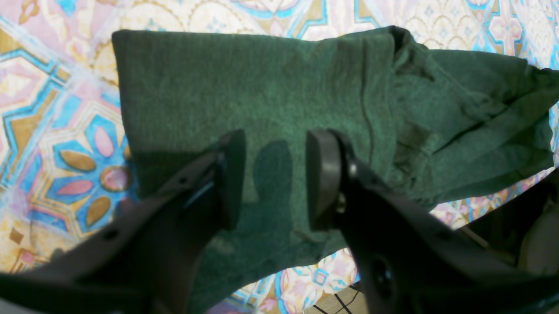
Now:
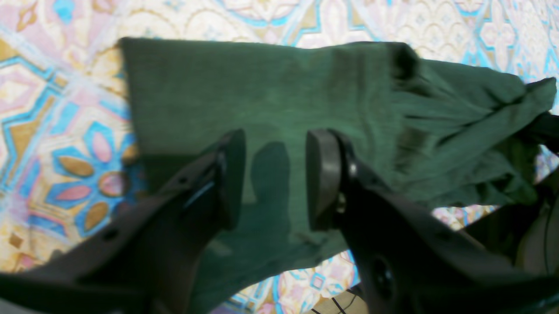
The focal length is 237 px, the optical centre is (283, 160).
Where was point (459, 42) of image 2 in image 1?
[468, 35]
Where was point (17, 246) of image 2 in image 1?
[18, 241]
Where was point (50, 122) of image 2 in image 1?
[51, 116]
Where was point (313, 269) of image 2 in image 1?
[316, 265]
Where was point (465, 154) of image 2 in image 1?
[473, 150]
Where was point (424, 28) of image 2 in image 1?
[433, 20]
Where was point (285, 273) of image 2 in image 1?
[288, 269]
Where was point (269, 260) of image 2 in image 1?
[274, 257]
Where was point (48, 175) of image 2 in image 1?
[49, 169]
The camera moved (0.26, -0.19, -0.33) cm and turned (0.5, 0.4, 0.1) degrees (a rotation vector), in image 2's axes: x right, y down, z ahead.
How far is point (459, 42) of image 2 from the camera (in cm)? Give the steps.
In image 1: (468, 35)
Lens distortion: small
Without the rotation = (468, 35) rotated by (-0.5, -0.4, -0.1) degrees = (464, 38)
Shift in x = 464 - 459 = 5 px, too small to triangulate
Estimated depth ~ 26.0 cm
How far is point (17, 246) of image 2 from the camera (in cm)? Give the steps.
In image 1: (18, 241)
Lens distortion: too large to triangulate
Estimated depth ~ 13.6 cm
